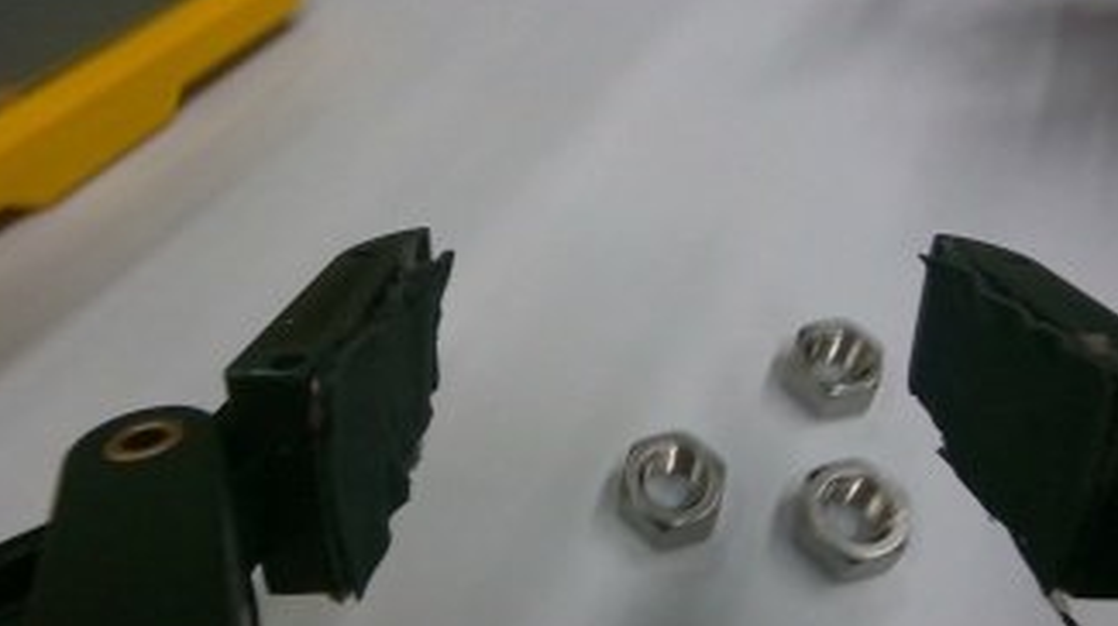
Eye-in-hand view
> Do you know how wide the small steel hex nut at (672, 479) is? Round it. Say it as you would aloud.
Two centimetres.
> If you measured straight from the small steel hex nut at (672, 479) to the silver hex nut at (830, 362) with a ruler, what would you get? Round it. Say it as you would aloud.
Five centimetres.
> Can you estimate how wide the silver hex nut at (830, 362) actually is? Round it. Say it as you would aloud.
Two centimetres.
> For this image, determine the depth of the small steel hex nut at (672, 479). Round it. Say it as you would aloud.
Seventeen centimetres.
